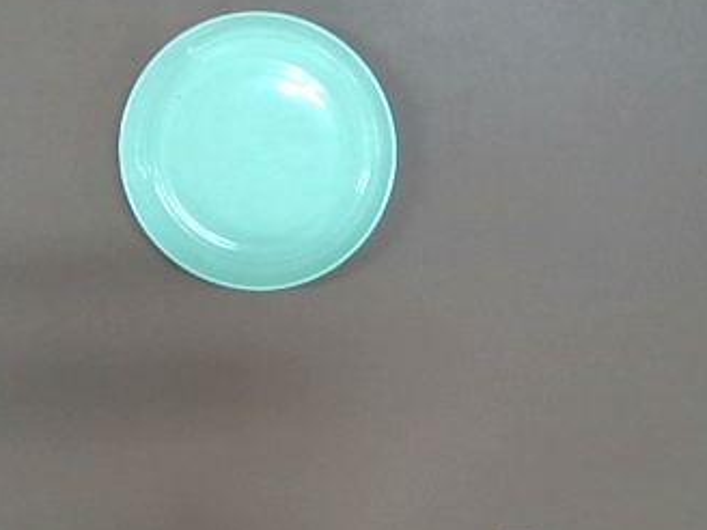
What is the distance between the spot at pixel (305, 419) and the spot at pixel (130, 427), measured point to point, in inches? Just the number.
Answer: 5.4
What's the z-distance of the spot at pixel (595, 298) from the camera, in inches? Just the number.
Answer: 25.2
How long would a straight line from the spot at pixel (240, 483) to the spot at pixel (128, 395) be, in inches? Just the number.
Answer: 4.4
In this picture, how far from the camera is the spot at pixel (128, 395), in inches? Just the number.
Answer: 25.5
Measure the straight-line distance from the spot at pixel (7, 388) to the spot at pixel (595, 298). Give it in inches. Just the number.
Answer: 18.1
What's the camera's distance to the spot at pixel (240, 483), in inches? Just the number.
Answer: 26.0
Estimate how far from the lens the spot at pixel (130, 427) is. Give it in inches. Just the number.
Answer: 25.6
Less than 36 inches from the camera: is that where the spot at pixel (7, 388) is?
Answer: yes
